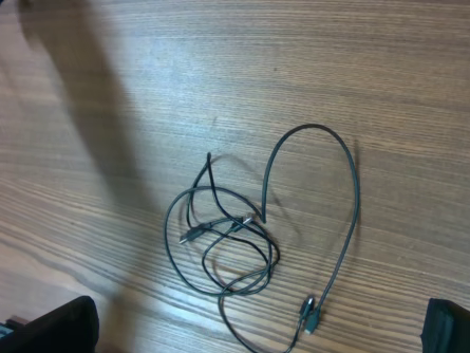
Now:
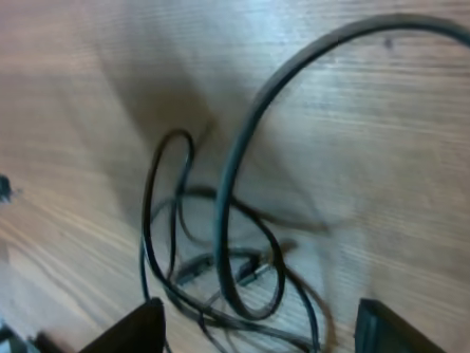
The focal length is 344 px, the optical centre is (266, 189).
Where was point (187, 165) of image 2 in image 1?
[201, 172]
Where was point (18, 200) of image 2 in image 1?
[21, 200]
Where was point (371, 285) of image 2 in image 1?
[296, 225]
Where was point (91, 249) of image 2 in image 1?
[104, 231]
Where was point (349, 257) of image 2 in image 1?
[287, 213]
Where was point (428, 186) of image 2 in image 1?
[319, 181]
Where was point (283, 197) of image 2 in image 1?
[257, 187]
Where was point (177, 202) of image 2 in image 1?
[191, 193]
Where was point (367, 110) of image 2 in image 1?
[297, 151]
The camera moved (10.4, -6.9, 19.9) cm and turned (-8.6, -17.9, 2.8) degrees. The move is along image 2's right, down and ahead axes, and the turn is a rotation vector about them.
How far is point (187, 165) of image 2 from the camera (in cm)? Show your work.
In image 1: (201, 172)
Lens distortion: small
With the camera's turn undone = (201, 172) rotated by (8.6, 17.9, -2.8) degrees = (307, 120)
Disparity in x = 307 - 187 = 120 px
Pixels from centre = 307 - 266 = 41 px
Depth = (focal length × move right - pixels from centre × move ahead) / disparity = (344 × 10.4 - 41 × 19.9) / 120 = (3577.6 - 815.9) / 120 = 2761.7 / 120 = 23.0 cm
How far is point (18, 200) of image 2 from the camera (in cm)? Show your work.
In image 1: (21, 200)
Lens distortion: small
With the camera's turn undone = (21, 200) rotated by (8.6, 17.9, -2.8) degrees = (156, 158)
Disparity in x = 156 - 18 = 138 px
Pixels from centre = 156 - 266 = -110 px
Depth = (focal length × move right - pixels from centre × move ahead) / disparity = (344 × 10.4 - (-110) × 19.9) / 138 = (3577.6 - (-2189)) / 138 = 5766.6 / 138 = 41.8 cm
